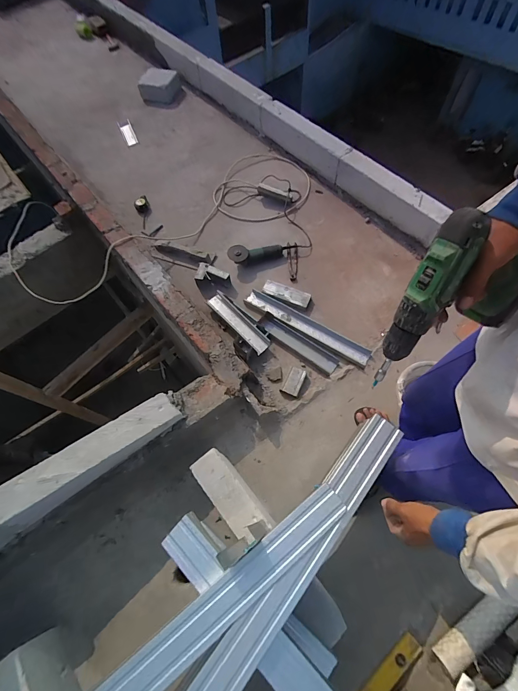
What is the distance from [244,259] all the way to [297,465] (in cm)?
90.7

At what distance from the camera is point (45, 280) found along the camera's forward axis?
1.599 meters

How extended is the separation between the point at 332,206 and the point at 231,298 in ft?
2.416

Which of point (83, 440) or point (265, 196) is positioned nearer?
point (83, 440)

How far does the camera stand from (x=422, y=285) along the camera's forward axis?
383 mm

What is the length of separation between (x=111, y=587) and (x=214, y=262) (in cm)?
128.7

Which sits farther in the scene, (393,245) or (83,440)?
(393,245)

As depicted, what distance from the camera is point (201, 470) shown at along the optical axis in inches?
39.47

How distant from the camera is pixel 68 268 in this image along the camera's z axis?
1.664m

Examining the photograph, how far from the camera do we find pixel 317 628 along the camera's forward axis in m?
0.818

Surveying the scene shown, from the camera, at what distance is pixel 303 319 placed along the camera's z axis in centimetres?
141.7

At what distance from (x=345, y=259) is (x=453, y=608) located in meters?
1.348

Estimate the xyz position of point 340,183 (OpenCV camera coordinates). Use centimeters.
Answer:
(42.9, -85.0, 171.3)

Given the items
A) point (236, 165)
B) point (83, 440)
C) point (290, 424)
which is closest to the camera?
point (83, 440)

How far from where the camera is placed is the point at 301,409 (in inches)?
49.81

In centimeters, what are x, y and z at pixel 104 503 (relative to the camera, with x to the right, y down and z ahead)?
(-51.1, 52.2, 107.4)

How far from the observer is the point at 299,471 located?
3.887 feet

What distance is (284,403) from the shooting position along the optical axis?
1266 millimetres

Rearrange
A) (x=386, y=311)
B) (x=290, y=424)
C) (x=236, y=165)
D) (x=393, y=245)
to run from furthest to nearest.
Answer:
(x=236, y=165), (x=393, y=245), (x=386, y=311), (x=290, y=424)

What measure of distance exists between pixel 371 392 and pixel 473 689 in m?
0.836

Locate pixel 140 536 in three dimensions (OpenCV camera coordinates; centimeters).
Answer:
(-41.1, 66.3, 113.2)

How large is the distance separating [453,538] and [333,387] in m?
0.896

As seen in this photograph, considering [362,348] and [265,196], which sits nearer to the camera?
[362,348]
